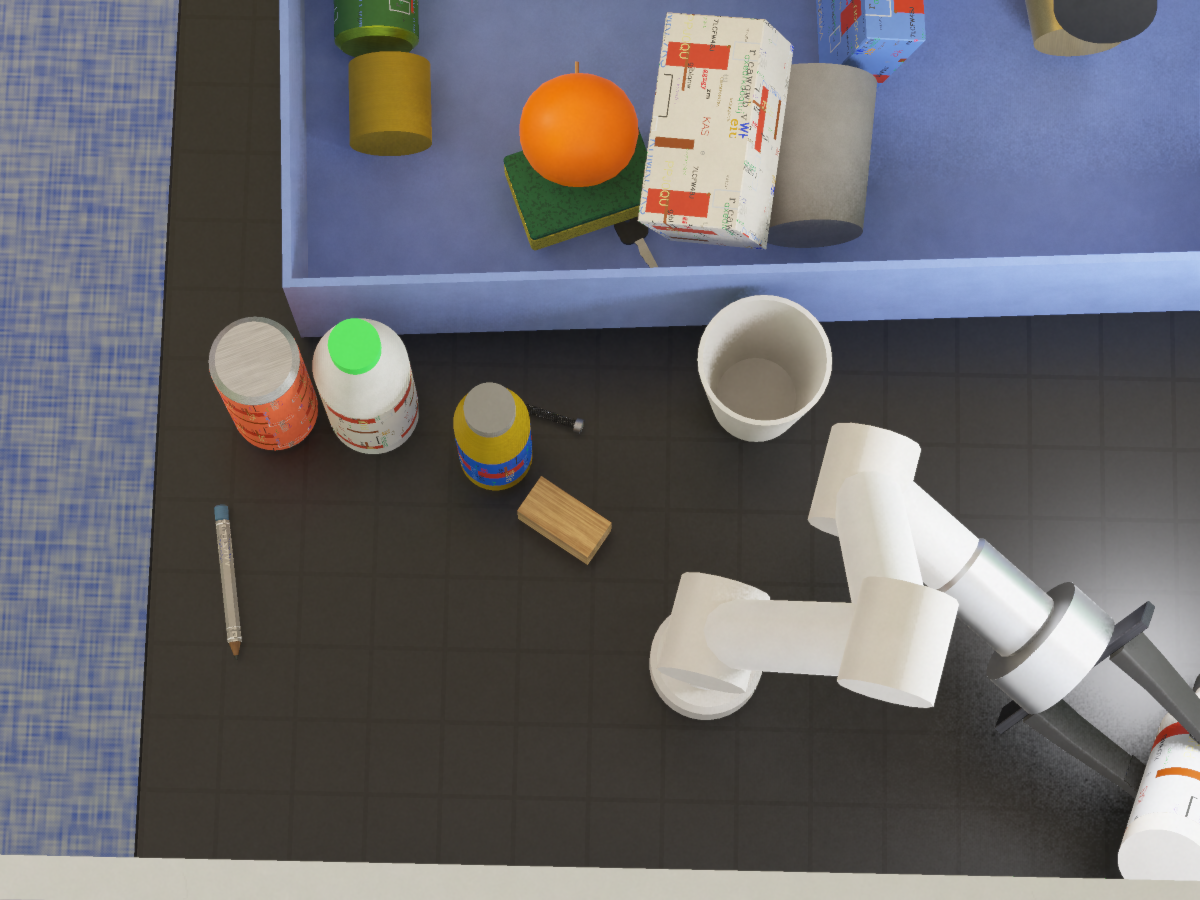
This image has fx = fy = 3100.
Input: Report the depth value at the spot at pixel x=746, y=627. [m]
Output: Depth: 1.71 metres.
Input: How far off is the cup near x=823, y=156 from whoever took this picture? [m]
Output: Somewhere near 1.88 metres.
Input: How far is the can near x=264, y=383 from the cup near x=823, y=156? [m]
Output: Approximately 0.37 metres.
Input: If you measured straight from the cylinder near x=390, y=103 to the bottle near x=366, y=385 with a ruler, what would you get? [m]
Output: Roughly 0.22 metres in a straight line.
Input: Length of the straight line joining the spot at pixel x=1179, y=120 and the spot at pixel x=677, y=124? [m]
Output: I get 0.35 metres.
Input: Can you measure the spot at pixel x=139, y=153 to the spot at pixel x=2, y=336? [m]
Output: ~0.21 metres
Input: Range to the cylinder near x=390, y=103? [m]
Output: It's roughly 1.91 metres from the lens.
